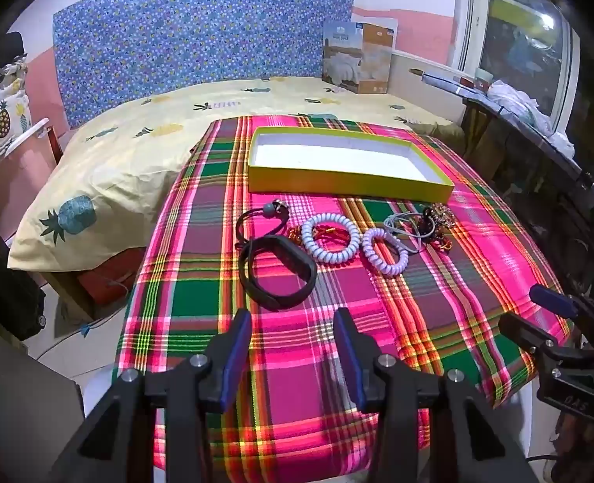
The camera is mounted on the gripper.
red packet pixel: not in the image
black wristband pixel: (277,271)
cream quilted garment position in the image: not in frame
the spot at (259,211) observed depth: 25.0 centimetres
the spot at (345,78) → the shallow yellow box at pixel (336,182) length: 150.1 centimetres
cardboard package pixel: (359,59)
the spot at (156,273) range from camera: 17.9 centimetres
